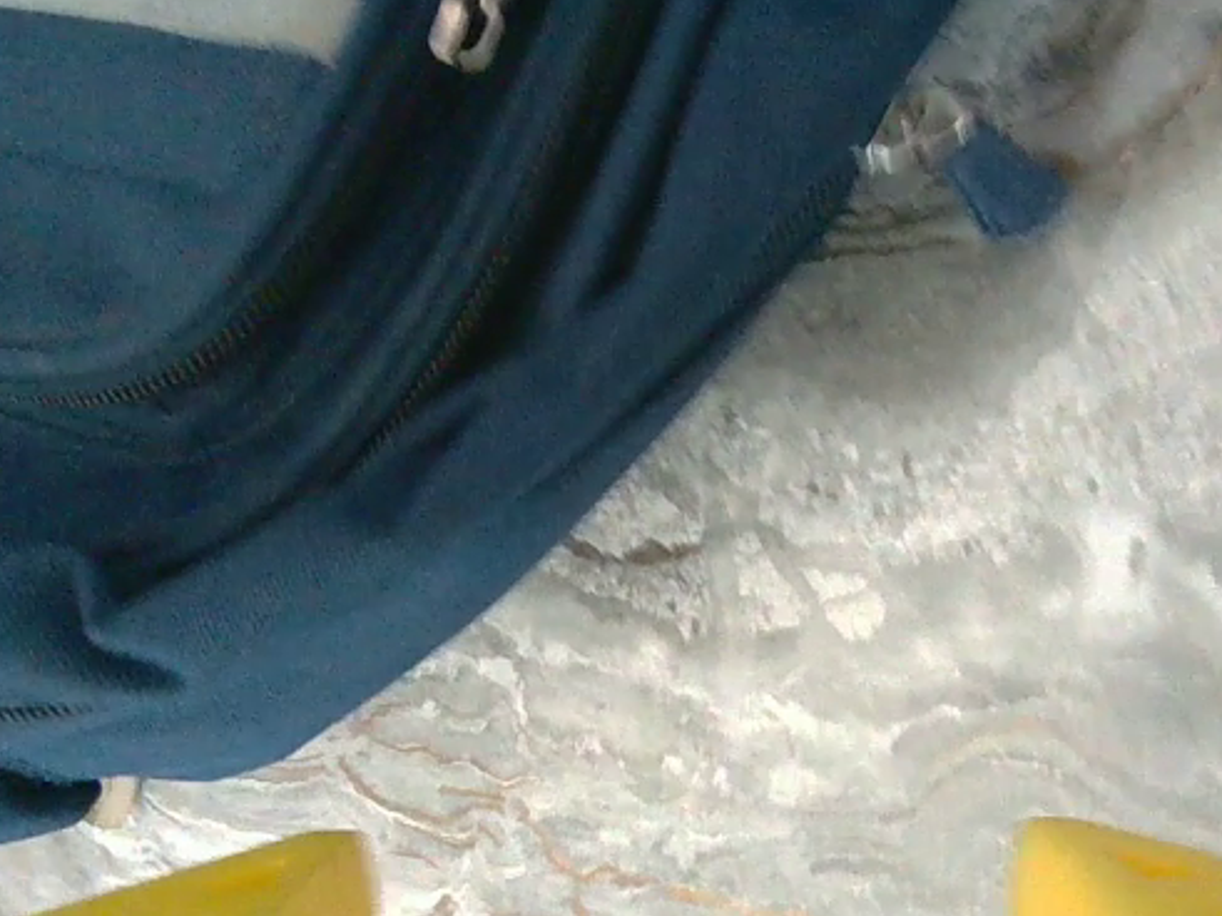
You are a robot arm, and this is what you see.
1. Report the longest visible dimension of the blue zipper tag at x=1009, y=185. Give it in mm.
18 mm or so.
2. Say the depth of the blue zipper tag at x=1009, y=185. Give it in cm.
The camera is 15.4 cm from the blue zipper tag at x=1009, y=185.
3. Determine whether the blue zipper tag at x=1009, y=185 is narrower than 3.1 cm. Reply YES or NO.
YES
